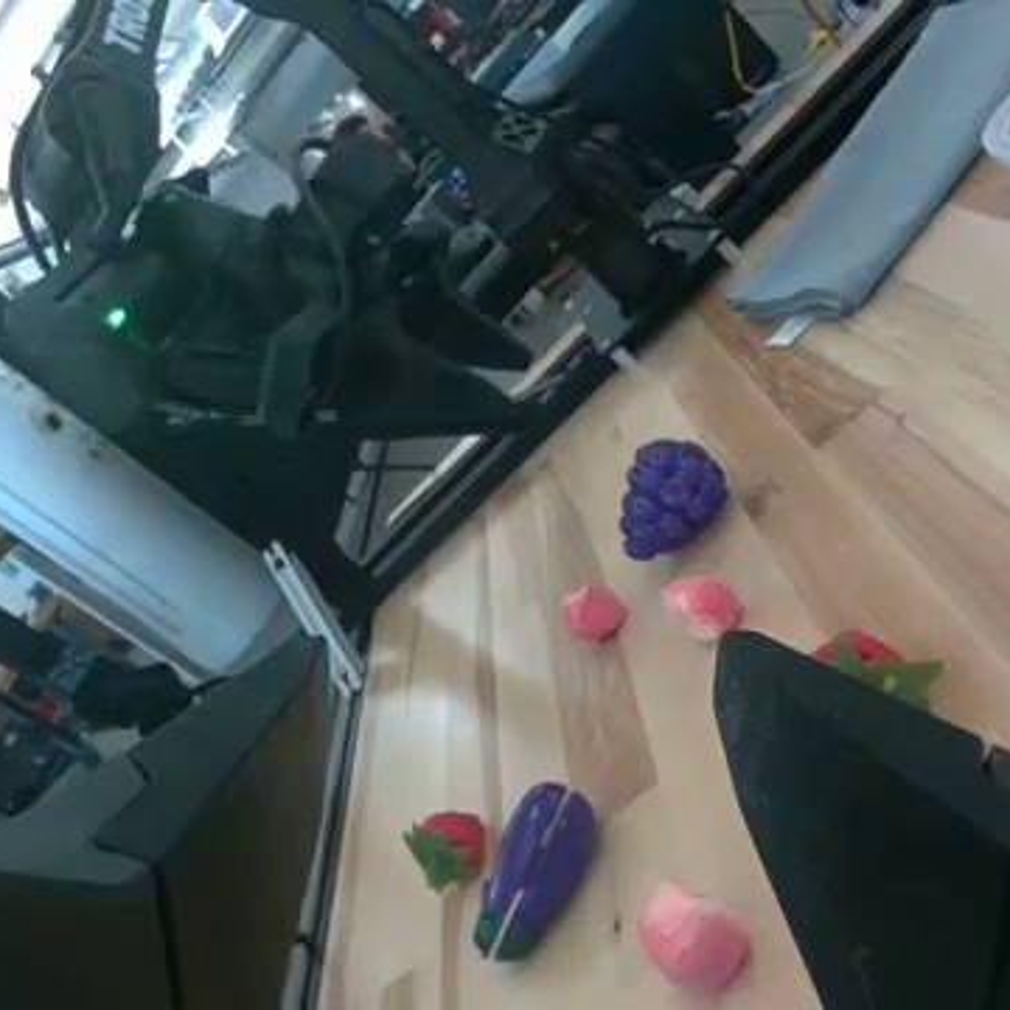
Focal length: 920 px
Prompt: Is the purple eggplant at (x=542, y=845) more than 2 centimeters wide, edge to edge?
Response: Yes

Prompt: In this image, is the produce at (x=674, y=500) narrower than 10 centimeters?
Response: Yes

Prompt: Does the red strawberry at (x=444, y=840) measure wider than 6 centimeters across?
Response: No

Prompt: How long is it, the purple eggplant at (x=542, y=845) in cm? Answer in a sentence.
Response: The real-world length of the purple eggplant at (x=542, y=845) comes to approximately 7.2 centimeters.

